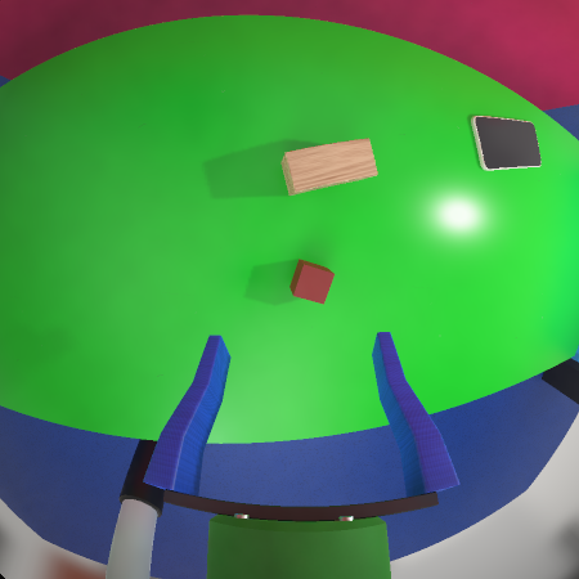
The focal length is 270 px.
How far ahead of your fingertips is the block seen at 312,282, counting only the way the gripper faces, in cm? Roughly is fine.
roughly 11 centimeters

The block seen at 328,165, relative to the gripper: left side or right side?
right

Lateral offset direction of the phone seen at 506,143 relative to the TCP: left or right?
right

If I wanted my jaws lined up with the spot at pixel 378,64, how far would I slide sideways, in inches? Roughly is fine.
right 3 inches

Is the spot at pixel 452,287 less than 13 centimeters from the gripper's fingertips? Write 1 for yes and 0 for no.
0

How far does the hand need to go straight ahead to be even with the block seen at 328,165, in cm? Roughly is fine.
roughly 14 centimeters

